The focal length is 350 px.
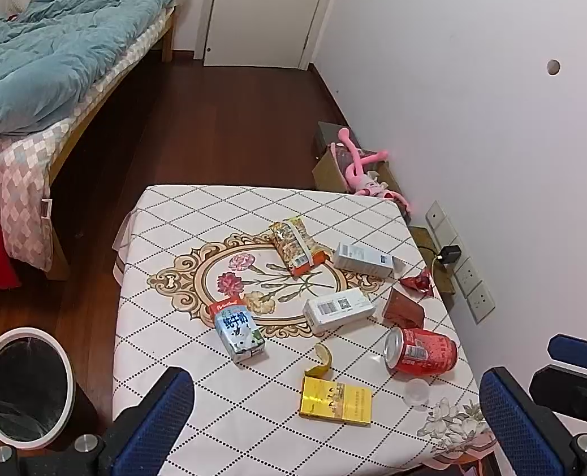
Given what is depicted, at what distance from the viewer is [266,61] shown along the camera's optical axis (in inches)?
100.13

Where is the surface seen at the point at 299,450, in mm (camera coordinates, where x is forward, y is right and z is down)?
(392, 1, 275)

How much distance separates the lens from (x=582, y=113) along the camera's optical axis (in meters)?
0.57

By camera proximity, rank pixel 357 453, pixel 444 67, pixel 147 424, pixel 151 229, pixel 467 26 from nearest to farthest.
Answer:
pixel 147 424 → pixel 357 453 → pixel 151 229 → pixel 467 26 → pixel 444 67

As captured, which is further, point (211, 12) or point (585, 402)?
point (211, 12)

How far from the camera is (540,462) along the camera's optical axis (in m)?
0.06

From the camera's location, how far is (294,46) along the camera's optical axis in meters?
2.50

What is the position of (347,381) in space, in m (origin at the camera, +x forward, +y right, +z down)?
(0.475, 0.077, 0.211)

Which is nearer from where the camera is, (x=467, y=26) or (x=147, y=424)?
(x=147, y=424)

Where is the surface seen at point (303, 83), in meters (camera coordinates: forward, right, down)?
(2.477, 0.050, -1.189)

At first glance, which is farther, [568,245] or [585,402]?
[568,245]

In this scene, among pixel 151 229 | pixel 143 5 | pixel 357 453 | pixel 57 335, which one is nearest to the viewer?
pixel 357 453

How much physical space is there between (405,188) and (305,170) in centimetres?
51.0

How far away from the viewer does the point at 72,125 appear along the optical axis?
2.545 feet

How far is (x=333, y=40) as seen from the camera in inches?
87.03

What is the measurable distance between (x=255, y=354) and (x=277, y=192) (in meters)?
0.38

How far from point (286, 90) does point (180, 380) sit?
7.989ft

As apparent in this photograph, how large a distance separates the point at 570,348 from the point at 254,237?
0.54 meters

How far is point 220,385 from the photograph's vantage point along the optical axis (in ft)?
1.43

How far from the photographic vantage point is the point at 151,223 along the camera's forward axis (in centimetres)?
61.2

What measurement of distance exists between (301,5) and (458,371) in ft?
8.71

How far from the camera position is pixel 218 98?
6.564 ft

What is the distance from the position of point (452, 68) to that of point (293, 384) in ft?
3.79
